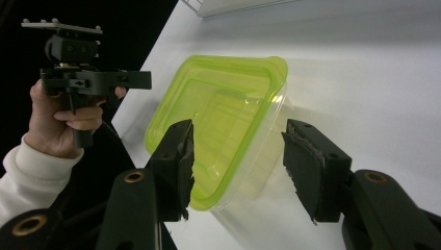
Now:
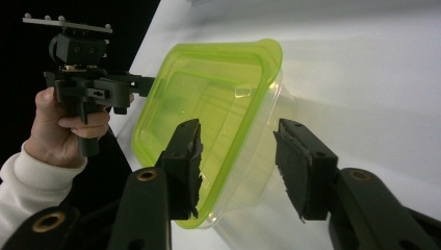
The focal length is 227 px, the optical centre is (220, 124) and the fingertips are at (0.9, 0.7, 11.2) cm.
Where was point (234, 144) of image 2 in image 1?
[242, 146]
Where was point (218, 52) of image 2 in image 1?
[230, 64]
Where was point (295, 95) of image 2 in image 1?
[296, 105]
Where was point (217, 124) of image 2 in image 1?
[226, 129]
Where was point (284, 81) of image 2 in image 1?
[287, 93]
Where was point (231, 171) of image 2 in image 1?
[237, 169]
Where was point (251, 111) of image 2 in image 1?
[258, 118]
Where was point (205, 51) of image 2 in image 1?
[218, 63]
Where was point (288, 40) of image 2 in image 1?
[292, 58]
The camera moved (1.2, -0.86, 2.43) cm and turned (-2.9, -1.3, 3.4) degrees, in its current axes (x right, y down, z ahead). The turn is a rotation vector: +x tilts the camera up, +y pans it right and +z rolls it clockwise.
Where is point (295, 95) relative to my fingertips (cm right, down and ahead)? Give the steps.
Same point in image 1: (296, 105)
Lens distortion: small
With the camera's turn undone = (296, 105) rotated by (2.9, 1.3, -3.4) degrees = (301, 88)
Disparity in y = 88 - 95 = -7 px, too small to triangulate
Depth by eye ≈ 15.8 cm
Right of the camera = (x - centre x) × depth / focal length = (295 - 220) × 15.8 / 227 = 5.2 cm
Down from the camera = (y - centre y) × depth / focal length = (95 - 124) × 15.8 / 227 = -2.0 cm
From the fingertips = (right, down, depth) - fingertips = (5.2, -2.0, 15.8) - (0.9, 0.7, 11.2) = (4.3, -2.7, 4.6) cm
Between the fingers? no
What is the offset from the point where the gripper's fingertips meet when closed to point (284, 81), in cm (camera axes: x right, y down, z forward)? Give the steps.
Same point in image 1: (287, 93)
Lens distortion: small
With the camera's turn undone = (287, 93) rotated by (2.9, 1.3, -3.4) degrees = (291, 77)
Disparity in x = 291 - 284 = 7 px, too small to triangulate
Depth by eye ≈ 16.9 cm
Right of the camera = (x - centre x) × depth / focal length = (284 - 220) × 16.9 / 227 = 4.8 cm
Down from the camera = (y - centre y) × depth / focal length = (81 - 124) × 16.9 / 227 = -3.2 cm
From the fingertips = (right, down, depth) - fingertips = (4.8, -3.2, 16.9) - (0.9, 0.7, 11.2) = (3.9, -3.9, 5.7) cm
Between the fingers? no
